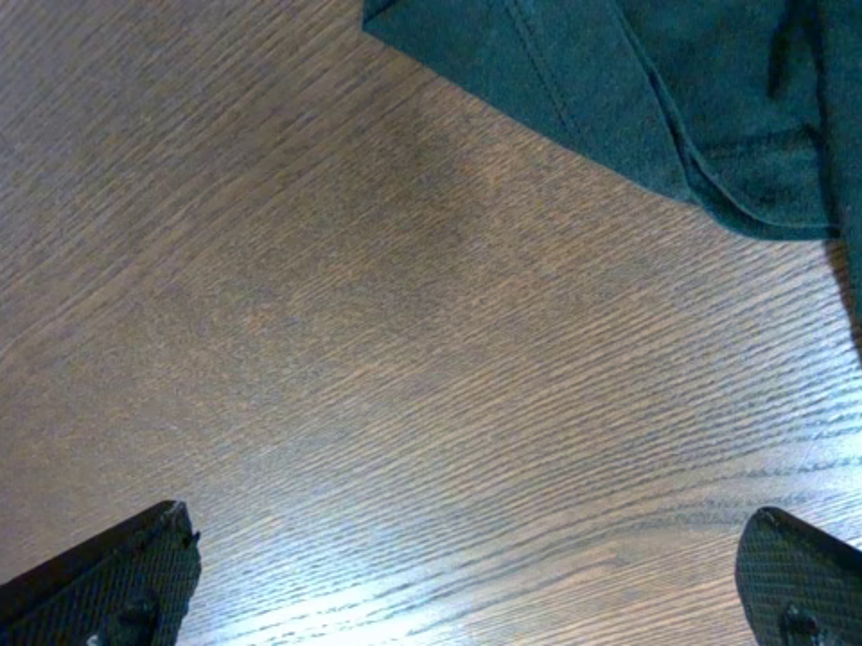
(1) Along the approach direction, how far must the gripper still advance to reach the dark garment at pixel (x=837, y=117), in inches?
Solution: 3.4 inches
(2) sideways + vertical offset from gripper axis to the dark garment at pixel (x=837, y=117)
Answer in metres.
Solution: right by 0.095 metres, up by 0.057 metres
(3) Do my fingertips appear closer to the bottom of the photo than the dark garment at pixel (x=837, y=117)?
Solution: yes
